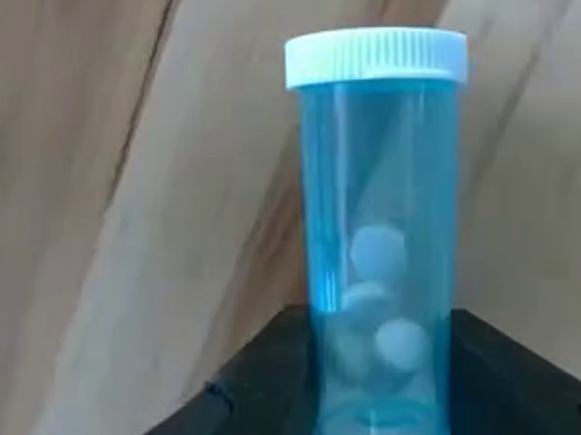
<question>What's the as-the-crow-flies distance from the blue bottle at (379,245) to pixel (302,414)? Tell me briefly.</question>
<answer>I get 26 mm.</answer>
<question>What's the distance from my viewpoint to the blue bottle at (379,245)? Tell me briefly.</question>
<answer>I'd say 89 mm.</answer>
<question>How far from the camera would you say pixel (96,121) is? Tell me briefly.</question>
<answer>123 mm, roughly.</answer>
